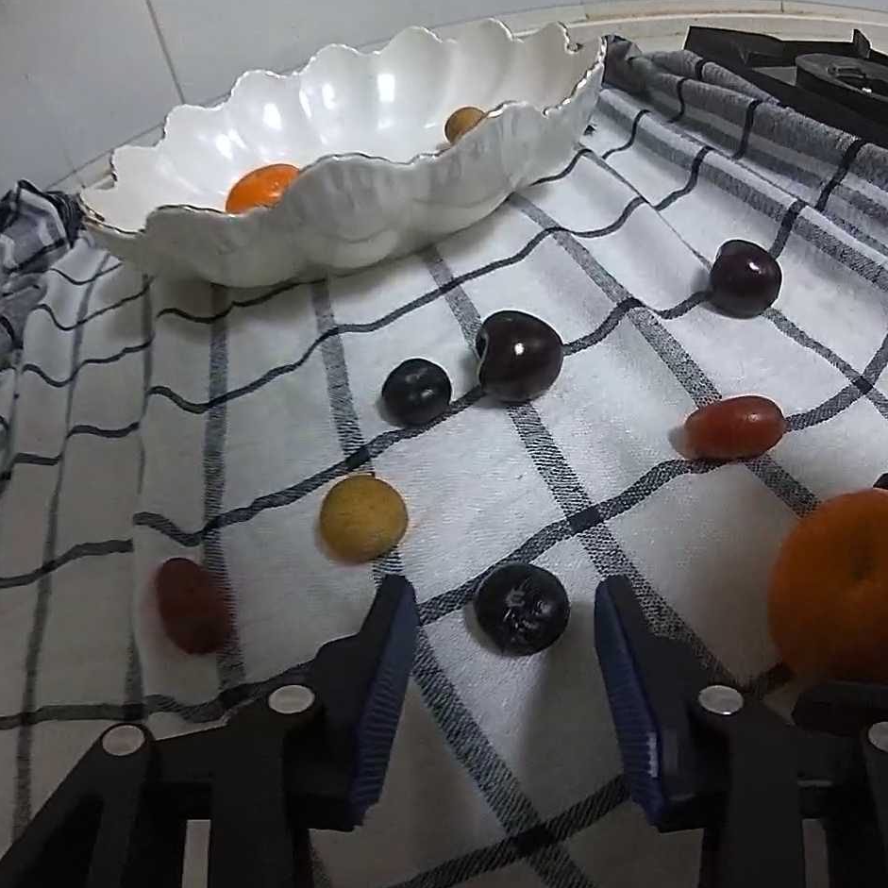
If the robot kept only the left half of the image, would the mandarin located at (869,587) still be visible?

no

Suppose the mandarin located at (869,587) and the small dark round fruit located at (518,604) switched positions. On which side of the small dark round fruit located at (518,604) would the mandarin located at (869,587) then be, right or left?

left

